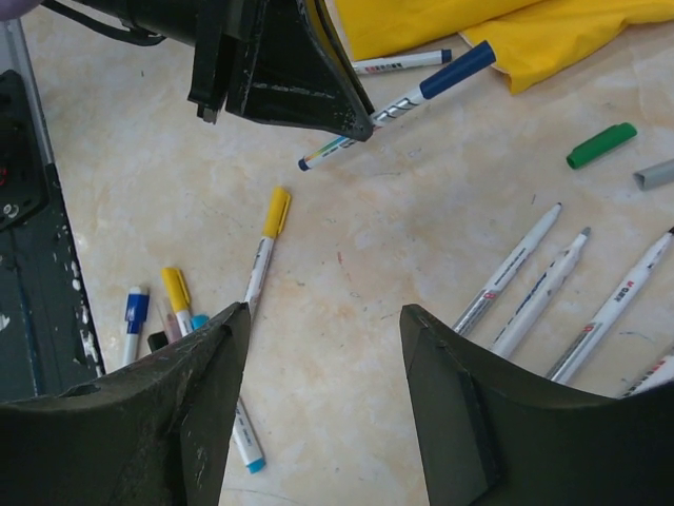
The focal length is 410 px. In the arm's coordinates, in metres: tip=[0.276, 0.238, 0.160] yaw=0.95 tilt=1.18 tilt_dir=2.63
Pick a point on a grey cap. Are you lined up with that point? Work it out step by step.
Grey cap: at (658, 174)
Spot straight below the gripper: (385, 345)
Error right in the picture: about 0.176 m
Error up in the picture: about 0.098 m
Picture right, in the arm's axes = (cos(yaw), sin(yaw)) = (cos(0.95), sin(0.95)) = (0.582, 0.813)
Picture up, in the arm's axes = (-sin(yaw), cos(yaw)) = (-0.813, 0.582)
Move = error right * picture right + error up * picture up = 0.176 * (0.582, 0.813) + 0.098 * (-0.813, 0.582) = (0.023, 0.200) m
New position = tip + move = (0.276, 0.238) + (0.023, 0.200) = (0.299, 0.438) m
Distance to move = sqrt(0.023^2 + 0.200^2) = 0.201 m
Lined up (within 0.02 m)? 0.201 >= 0.02, so no
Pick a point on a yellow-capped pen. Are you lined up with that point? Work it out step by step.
Yellow-capped pen: at (279, 205)
Spot straight below the gripper: (385, 345)
Error right in the picture: about -0.079 m
Error up in the picture: about 0.109 m
Picture right, in the arm's axes = (cos(yaw), sin(yaw)) = (cos(0.95), sin(0.95)) = (0.582, 0.813)
Picture up, in the arm's axes = (-sin(yaw), cos(yaw)) = (-0.813, 0.582)
Move = error right * picture right + error up * picture up = -0.079 * (0.582, 0.813) + 0.109 * (-0.813, 0.582) = (-0.135, -0.001) m
New position = tip + move = (0.276, 0.238) + (-0.135, -0.001) = (0.141, 0.237) m
Distance to move = sqrt((-0.135)^2 + (-0.001)^2) = 0.135 m
Lined up (within 0.02 m)? 0.135 >= 0.02, so no
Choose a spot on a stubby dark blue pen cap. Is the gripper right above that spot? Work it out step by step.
Stubby dark blue pen cap: at (480, 57)
Spot straight below the gripper: (385, 345)
Error right in the picture: about 0.069 m
Error up in the picture: about 0.136 m
Picture right, in the arm's axes = (cos(yaw), sin(yaw)) = (cos(0.95), sin(0.95)) = (0.582, 0.813)
Picture up, in the arm's axes = (-sin(yaw), cos(yaw)) = (-0.813, 0.582)
Move = error right * picture right + error up * picture up = 0.069 * (0.582, 0.813) + 0.136 * (-0.813, 0.582) = (-0.070, 0.135) m
New position = tip + move = (0.276, 0.238) + (-0.070, 0.135) = (0.206, 0.373) m
Distance to move = sqrt((-0.070)^2 + 0.135^2) = 0.152 m
Lined up (within 0.02 m)? 0.152 >= 0.02, so no
